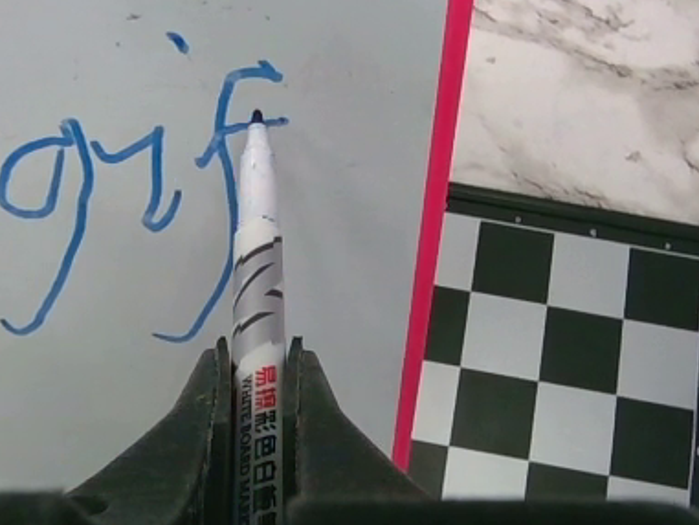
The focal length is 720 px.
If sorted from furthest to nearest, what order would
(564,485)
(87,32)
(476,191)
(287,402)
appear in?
(476,191)
(564,485)
(87,32)
(287,402)

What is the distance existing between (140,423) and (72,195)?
0.274ft

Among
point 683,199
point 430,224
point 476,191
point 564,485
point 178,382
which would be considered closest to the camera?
point 430,224

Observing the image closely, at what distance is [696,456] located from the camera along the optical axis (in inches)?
12.94

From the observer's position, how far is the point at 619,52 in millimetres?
397

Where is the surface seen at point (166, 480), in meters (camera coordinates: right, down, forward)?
(-0.022, 0.026, 0.085)

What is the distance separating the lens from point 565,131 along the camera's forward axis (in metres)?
0.384

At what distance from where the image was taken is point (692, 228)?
35.4 cm

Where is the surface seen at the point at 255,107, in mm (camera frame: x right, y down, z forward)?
(-23, -38, 178)

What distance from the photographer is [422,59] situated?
0.574 feet

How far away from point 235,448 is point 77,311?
4.47 inches

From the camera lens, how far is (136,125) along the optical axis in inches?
7.01

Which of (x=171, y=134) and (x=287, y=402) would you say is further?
(x=171, y=134)

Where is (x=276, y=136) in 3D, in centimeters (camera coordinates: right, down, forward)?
(-1.9, -3.2, 18.3)

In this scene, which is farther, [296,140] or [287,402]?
[296,140]

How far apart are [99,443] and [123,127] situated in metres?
0.114

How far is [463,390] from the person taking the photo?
1.078 ft

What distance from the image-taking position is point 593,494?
32.2 cm

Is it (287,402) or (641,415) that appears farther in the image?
(641,415)

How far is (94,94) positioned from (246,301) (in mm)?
75

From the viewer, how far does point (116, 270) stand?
200 millimetres

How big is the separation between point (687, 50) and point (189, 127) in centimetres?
32.1

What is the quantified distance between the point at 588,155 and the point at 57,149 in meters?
0.283
